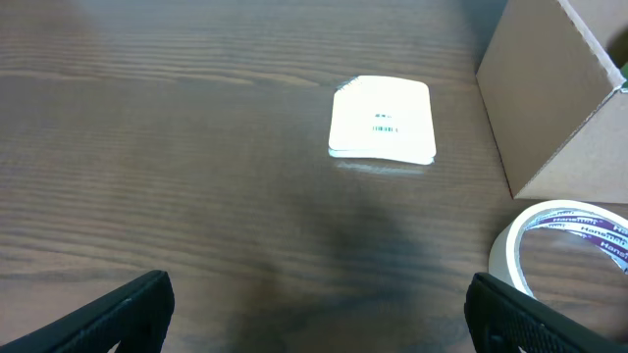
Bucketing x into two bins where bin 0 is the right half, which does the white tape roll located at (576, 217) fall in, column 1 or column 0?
column 0
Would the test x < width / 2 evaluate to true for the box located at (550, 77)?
no
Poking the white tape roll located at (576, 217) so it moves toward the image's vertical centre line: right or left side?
right
